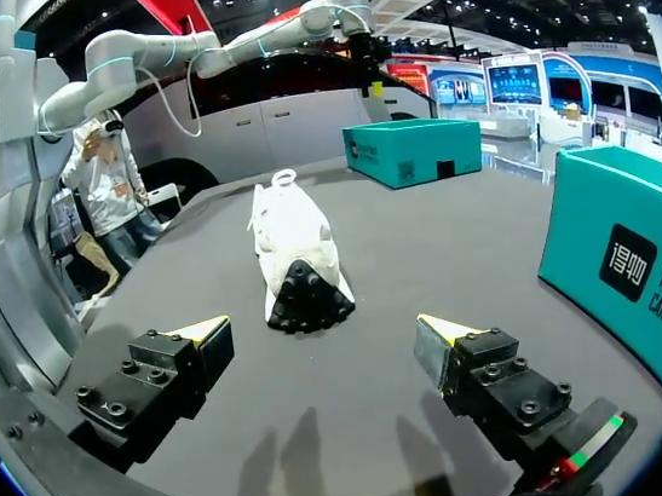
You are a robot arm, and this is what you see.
Looking through the camera, the surface at 134,116 is about 1.96 m away.
The real-world distance between the surface at 378,370 and the surface at 465,74 is approximately 7.87 m.
The distance of the surface at 240,18 from the surface at 318,97 is about 4.63 m.
Checking the surface at 465,74 against the surface at 318,97, the farther from the camera turns out to be the surface at 465,74.
Measured in 3D, the distance from the surface at 167,98 to the surface at 134,116 is 0.46 m.
The camera is separated from the surface at 167,98 by 2.00 m.
